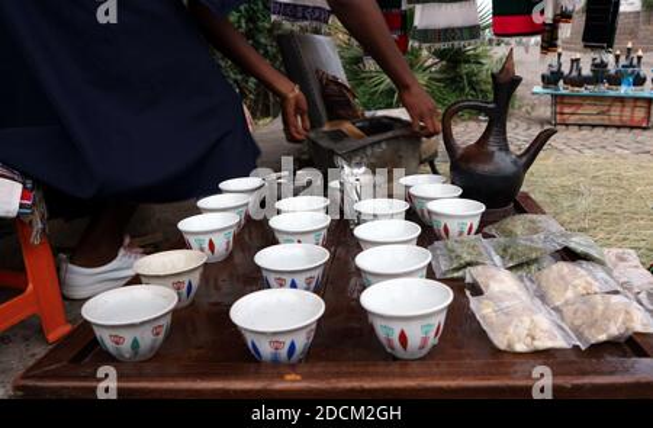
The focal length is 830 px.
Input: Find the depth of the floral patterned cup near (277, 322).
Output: 68.3 centimeters
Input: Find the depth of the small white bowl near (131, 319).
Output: 68.1 centimeters
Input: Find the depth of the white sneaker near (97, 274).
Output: 113.7 centimeters
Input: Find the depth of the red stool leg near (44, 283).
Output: 99.4 centimeters
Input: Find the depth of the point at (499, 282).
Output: 74.8 centimeters
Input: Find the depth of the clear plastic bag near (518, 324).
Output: 68.5 centimeters
